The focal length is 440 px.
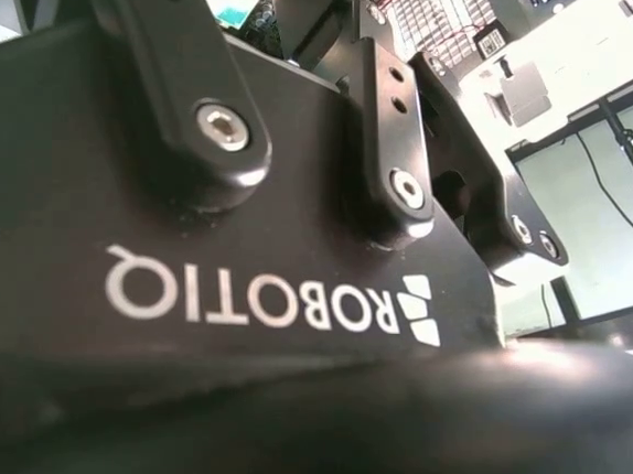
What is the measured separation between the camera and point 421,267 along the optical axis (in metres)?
0.092

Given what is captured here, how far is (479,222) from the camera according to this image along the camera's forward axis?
0.396 feet

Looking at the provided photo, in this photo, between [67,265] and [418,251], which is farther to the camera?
[418,251]

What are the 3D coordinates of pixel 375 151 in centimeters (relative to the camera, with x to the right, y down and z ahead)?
(1.2, -1.7, 8.8)

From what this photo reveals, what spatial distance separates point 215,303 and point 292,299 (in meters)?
0.013

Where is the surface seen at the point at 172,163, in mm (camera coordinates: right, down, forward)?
(-20, -10, 60)

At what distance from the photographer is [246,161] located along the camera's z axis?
6.5 cm

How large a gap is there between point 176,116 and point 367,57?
0.221ft

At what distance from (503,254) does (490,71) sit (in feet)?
0.541

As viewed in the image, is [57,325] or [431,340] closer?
[57,325]

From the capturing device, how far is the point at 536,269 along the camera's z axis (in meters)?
0.116

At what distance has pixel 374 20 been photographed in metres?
0.137

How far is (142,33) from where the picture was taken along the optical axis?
6.6cm

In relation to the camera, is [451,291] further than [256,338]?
Yes

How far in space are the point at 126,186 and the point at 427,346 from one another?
58 millimetres

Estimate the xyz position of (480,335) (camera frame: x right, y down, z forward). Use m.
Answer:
(0.034, 0.021, 0.092)

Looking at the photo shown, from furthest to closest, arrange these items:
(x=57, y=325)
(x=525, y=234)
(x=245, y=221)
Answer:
1. (x=525, y=234)
2. (x=245, y=221)
3. (x=57, y=325)

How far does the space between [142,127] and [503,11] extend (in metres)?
0.253

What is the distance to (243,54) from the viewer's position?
90mm

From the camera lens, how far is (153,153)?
6.2 centimetres

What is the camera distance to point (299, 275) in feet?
0.237

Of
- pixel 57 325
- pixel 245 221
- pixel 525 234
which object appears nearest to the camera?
pixel 57 325

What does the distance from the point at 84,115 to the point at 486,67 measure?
0.228 meters
